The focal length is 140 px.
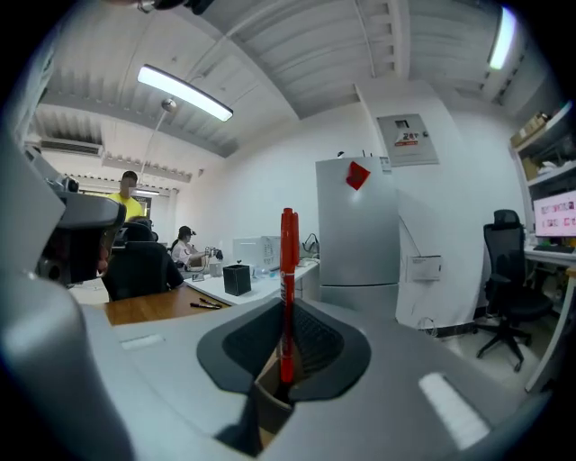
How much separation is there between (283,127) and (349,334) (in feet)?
7.886

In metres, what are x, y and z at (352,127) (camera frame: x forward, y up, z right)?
(1.327, 1.241, 0.759)

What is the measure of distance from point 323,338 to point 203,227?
10.722 feet

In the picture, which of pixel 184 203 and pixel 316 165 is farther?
pixel 184 203

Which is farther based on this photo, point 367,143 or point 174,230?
point 174,230

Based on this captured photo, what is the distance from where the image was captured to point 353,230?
0.786 m

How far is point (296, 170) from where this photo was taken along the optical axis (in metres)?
1.676

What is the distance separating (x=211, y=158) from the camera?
2596 millimetres

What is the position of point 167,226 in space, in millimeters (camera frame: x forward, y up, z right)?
(3556, 119, -3952)

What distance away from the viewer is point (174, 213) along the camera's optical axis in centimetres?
373.0

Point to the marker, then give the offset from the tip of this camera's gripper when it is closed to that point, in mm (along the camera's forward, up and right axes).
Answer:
(286, 288), offset (-5, 7, 5)

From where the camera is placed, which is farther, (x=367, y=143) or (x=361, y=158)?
(x=367, y=143)

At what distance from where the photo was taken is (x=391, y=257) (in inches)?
27.91

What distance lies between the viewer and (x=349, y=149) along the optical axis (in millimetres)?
1352

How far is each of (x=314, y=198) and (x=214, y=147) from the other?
2.224 metres

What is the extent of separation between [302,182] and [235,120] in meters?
1.547

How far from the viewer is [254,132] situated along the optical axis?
2.068 meters

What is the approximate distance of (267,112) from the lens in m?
1.651
